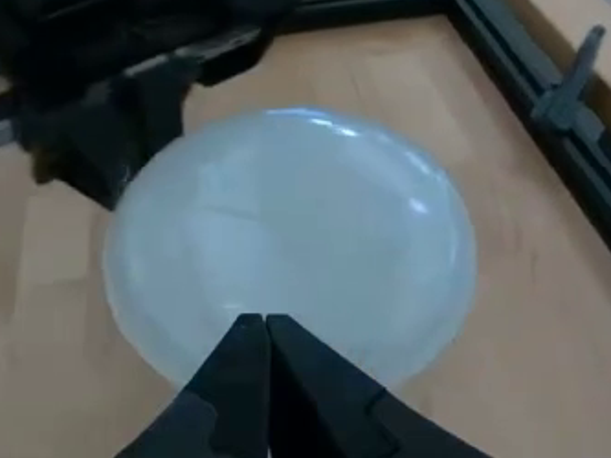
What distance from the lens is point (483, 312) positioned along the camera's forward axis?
0.34 metres

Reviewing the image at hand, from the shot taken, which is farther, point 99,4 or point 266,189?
point 99,4

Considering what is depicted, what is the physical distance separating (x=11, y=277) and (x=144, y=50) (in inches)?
7.30

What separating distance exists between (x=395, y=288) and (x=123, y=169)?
136mm

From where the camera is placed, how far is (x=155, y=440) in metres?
0.06

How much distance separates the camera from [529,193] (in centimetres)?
39.7

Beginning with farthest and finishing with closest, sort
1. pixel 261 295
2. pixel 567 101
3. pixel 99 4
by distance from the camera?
pixel 567 101, pixel 99 4, pixel 261 295

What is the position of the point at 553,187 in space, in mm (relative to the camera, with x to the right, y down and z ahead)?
(150, -25, 401)

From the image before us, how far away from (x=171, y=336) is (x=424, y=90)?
0.38 m

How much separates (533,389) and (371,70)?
0.27 m

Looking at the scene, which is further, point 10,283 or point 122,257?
point 10,283

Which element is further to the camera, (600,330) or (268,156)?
(600,330)

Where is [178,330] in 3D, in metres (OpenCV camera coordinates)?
(-0.029, 0.023, 0.135)

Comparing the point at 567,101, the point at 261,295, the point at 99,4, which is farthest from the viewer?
the point at 567,101

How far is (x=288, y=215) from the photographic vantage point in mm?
140

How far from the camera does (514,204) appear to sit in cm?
39.0

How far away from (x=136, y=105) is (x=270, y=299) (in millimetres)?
131

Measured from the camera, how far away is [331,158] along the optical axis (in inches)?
5.79

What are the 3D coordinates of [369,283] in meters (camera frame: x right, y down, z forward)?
(0.014, 0.012, 0.138)

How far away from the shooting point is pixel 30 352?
306 mm

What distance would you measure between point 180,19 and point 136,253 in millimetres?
142

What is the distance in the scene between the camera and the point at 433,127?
43.8 cm

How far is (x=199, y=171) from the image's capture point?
0.15 m
